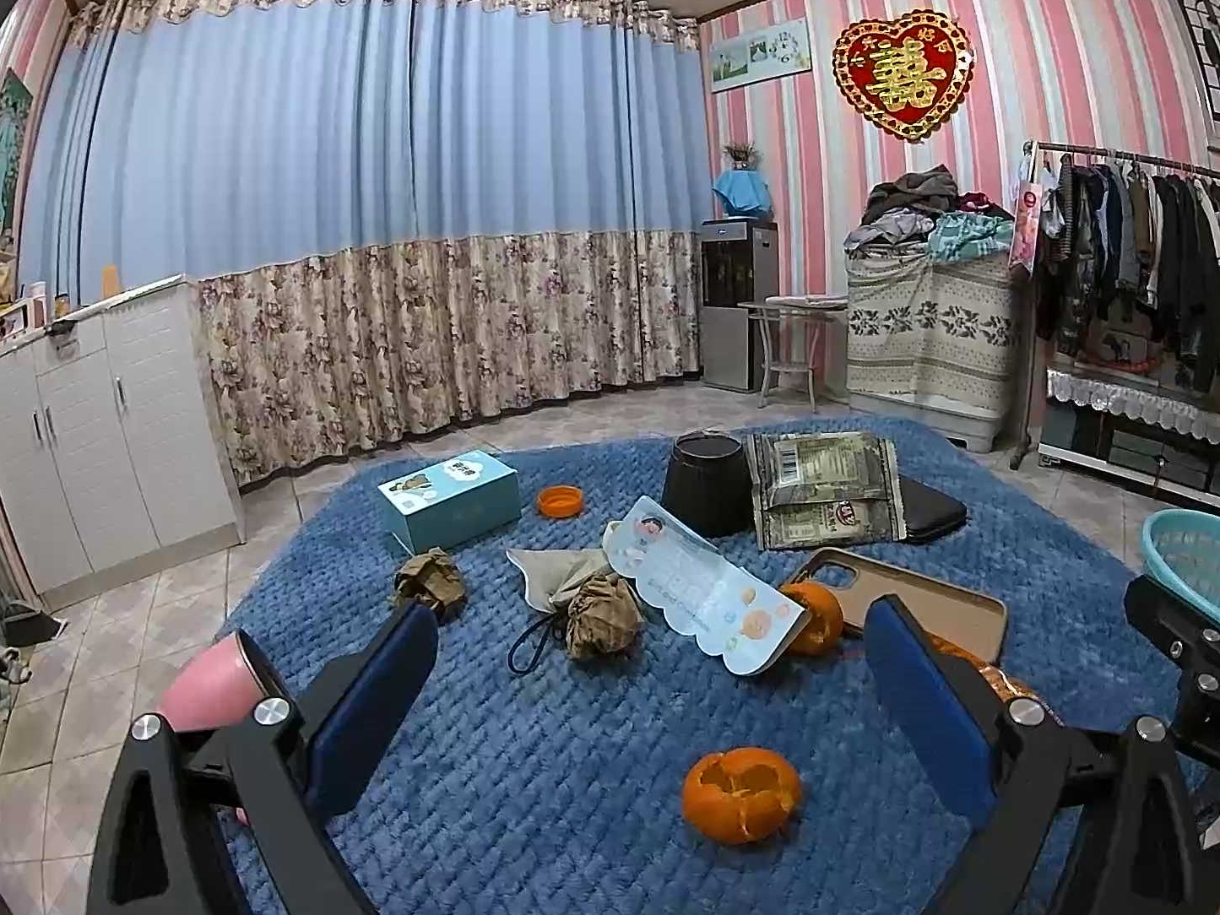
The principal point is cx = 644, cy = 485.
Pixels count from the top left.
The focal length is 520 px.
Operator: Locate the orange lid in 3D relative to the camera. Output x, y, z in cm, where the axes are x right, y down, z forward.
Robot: (-7.7, 4.0, 46.7)
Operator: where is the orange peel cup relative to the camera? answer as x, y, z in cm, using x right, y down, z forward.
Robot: (3.5, 12.8, 16.6)
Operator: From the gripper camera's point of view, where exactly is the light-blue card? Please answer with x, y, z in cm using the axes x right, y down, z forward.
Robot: (3.5, 8.0, 31.3)
